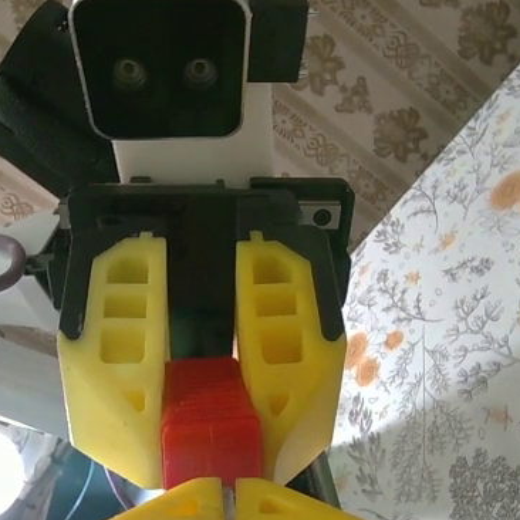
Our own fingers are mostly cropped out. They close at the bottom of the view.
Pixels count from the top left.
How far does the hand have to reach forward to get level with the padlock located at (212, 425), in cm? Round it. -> 2 cm
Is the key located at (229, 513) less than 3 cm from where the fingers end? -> yes
